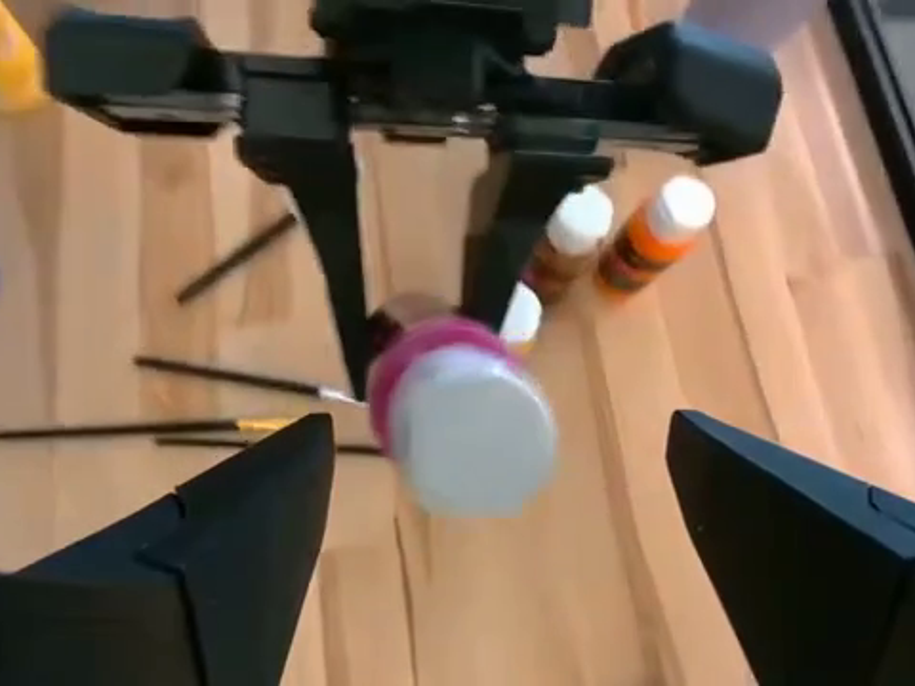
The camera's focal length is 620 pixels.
Which side of centre would the dark thin shaft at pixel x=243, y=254 appear on in a copy of this photo wrongly mirrored left-to-right once, left or right?

right

After a top-bottom mirror of this image, would the small orange-banded bottle at pixel x=666, y=225 sit in the right or left half?

right

Seen from the wrist camera, if the dark thin shaft were carried over to a box held by the gripper, which way would the dark thin shaft move, left or right?

right

Does hugging the right side of the frame give less or more clearance from the small orange-banded bottle at pixel x=666, y=225 than hugging the left side?

less

